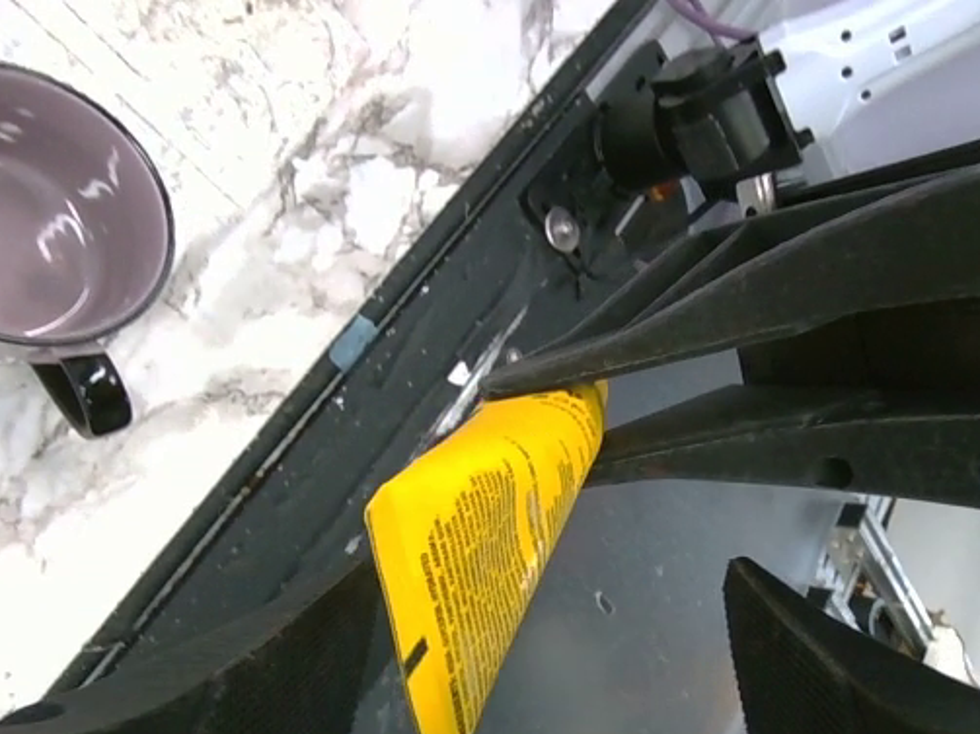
(1) What depth does the camera see the mauve cup @ (63,219) at?
A. 48.6 cm
B. 31.7 cm
Solution: B
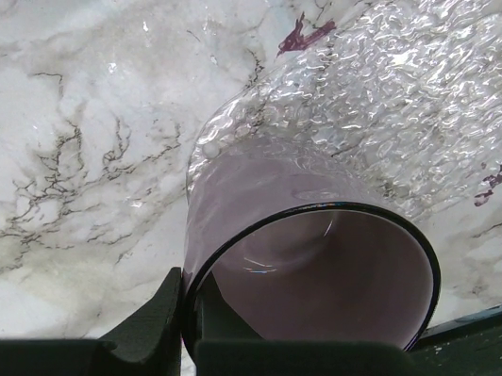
(2) What depth does the camera see the mauve cup @ (306,253) at?
A. 75.4 cm
B. 145.4 cm
C. 20.3 cm
D. 39.1 cm
Solution: C
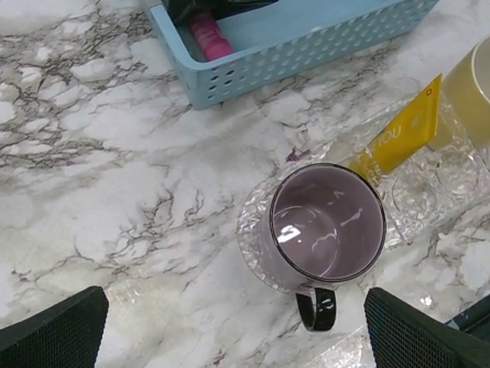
(3) What depth does the camera see the mauve cup @ (323,224) at?
A. 59.7 cm
B. 39.7 cm
Solution: B
